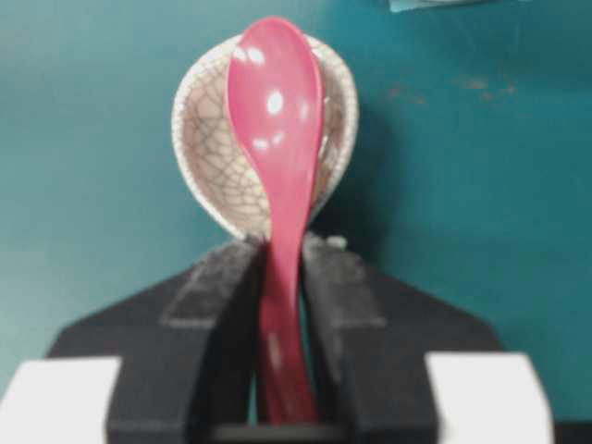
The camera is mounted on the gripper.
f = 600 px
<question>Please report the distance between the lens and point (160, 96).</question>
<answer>24.7 cm</answer>
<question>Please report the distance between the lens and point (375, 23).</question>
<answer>25.8 cm</answer>
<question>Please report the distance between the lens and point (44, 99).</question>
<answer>25.3 cm</answer>
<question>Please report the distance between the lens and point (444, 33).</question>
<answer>25.0 cm</answer>
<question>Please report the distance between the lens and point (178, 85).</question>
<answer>25.0 cm</answer>
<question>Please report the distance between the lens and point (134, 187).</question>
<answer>22.3 cm</answer>
